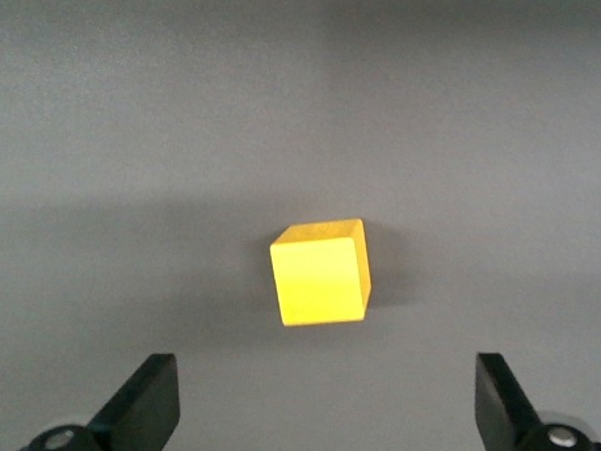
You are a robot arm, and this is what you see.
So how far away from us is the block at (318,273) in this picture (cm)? 28.9 centimetres
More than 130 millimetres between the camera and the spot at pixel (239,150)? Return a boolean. true
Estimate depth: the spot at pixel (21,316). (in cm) 36.9 centimetres
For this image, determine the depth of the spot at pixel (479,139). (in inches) 12.3 inches
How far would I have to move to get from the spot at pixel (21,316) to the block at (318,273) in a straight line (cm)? 21.8 centimetres
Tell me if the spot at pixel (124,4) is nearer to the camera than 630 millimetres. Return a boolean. true
